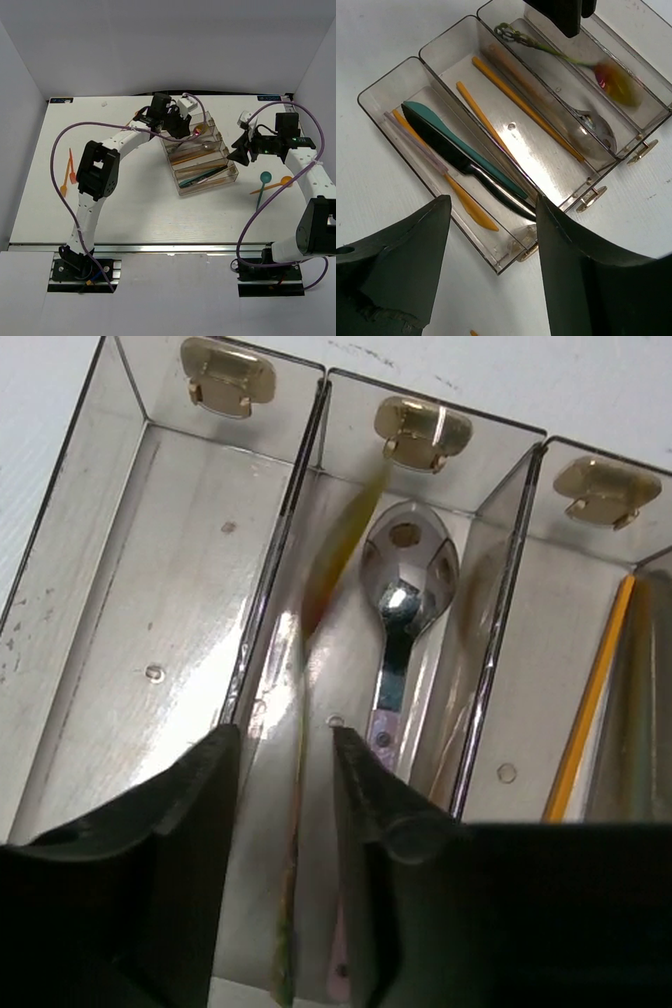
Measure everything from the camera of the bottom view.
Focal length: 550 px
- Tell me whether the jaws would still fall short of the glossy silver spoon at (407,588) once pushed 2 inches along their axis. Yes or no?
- yes
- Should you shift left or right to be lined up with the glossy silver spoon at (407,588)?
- Confirmed: right.
